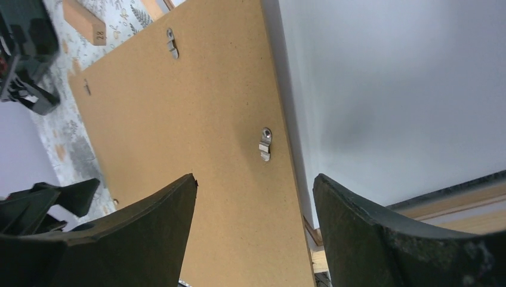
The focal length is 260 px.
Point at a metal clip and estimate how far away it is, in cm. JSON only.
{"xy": [266, 140], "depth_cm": 17.2}
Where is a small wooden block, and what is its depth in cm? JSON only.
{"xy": [85, 22], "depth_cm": 29.1}
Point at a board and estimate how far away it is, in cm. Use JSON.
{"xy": [176, 113], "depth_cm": 22.7}
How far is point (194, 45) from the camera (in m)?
0.18
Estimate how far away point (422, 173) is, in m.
0.14
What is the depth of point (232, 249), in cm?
24.5
